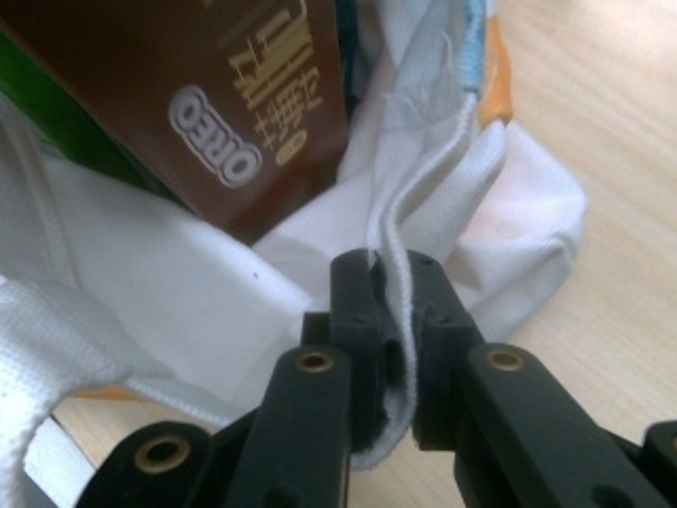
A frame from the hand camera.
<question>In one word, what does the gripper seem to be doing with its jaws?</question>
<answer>Grasping</answer>
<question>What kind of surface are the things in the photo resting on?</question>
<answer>They are resting on a light wood-look surface.</answer>
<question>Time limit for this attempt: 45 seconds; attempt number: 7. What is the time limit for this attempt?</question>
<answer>The time limit for this attempt is 45 seconds.</answer>
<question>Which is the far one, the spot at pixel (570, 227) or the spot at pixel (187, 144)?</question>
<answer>The spot at pixel (570, 227).</answer>
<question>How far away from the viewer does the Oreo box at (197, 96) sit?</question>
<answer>10.4 centimeters.</answer>
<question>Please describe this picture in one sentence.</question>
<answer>A black gripper pinches the edge of a white cloth bag that has a brown Oreo package and something green in it, on a light wood-look surface.</answer>
